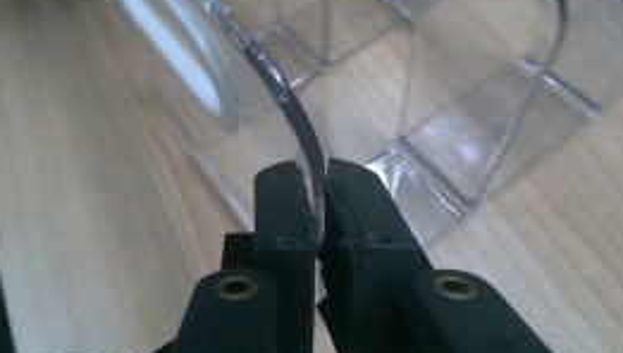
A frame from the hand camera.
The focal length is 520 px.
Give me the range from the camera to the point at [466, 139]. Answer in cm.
24.9

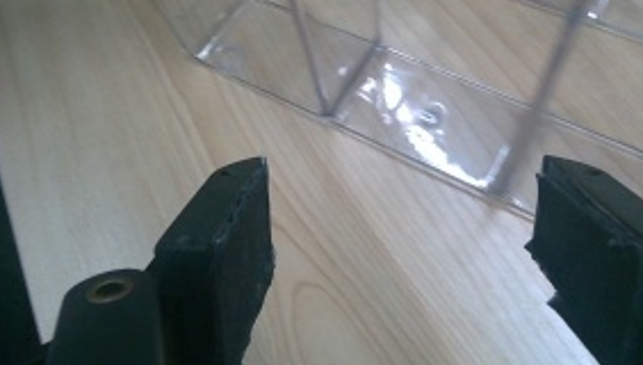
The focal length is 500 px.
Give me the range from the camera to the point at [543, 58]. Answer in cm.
21.4

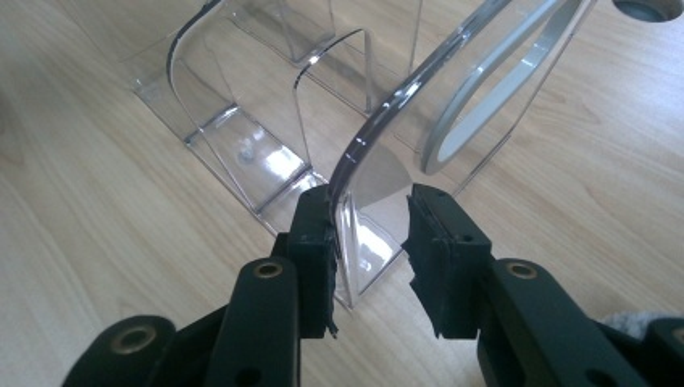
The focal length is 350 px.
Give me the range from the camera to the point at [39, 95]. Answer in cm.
27.8

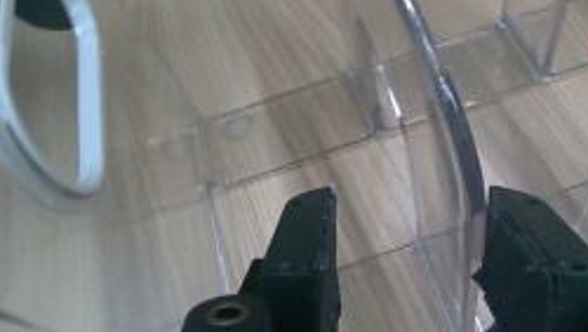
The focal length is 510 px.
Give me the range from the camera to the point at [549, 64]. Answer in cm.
22.9

